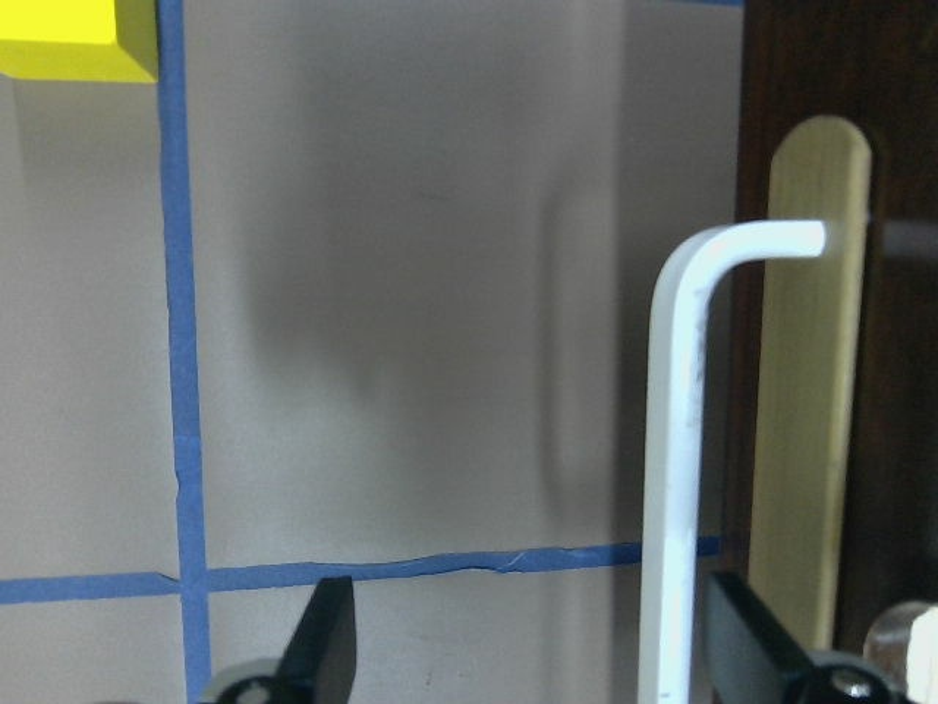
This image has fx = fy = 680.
the block at pixel [53, 40] in-plane TCP correction (meters) = left by 0.135, then up by 0.144
the block at pixel [53, 40] along-axis offset from the gripper tips (meters) = 0.053
